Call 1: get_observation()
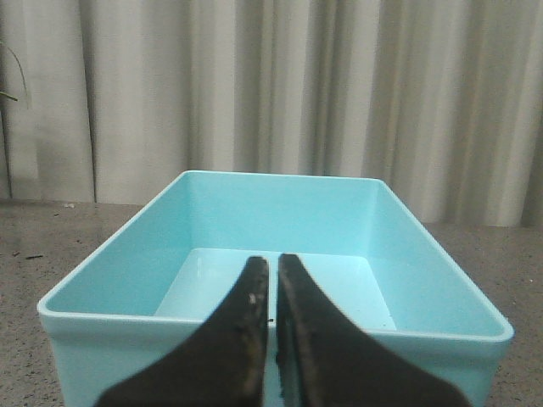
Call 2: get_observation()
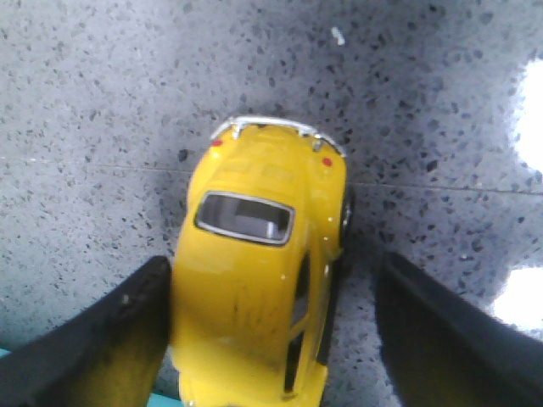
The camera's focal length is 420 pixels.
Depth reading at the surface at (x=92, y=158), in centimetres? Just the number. 15.4
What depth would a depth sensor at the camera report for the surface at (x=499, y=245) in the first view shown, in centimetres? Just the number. 58.9
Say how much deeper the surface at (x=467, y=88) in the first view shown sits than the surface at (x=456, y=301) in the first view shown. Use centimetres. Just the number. 38.1
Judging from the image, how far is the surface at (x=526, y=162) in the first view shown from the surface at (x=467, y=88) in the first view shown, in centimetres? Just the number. 14.4
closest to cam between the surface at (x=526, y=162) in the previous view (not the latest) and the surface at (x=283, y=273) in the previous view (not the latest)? surface at (x=283, y=273) in the previous view (not the latest)
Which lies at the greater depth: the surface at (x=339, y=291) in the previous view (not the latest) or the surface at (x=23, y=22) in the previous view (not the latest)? surface at (x=23, y=22) in the previous view (not the latest)
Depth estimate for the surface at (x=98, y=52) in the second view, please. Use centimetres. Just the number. 14.2
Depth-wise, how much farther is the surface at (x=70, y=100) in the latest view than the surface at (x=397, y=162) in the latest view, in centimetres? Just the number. 3.5
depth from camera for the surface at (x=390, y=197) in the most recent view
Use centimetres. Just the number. 11.9
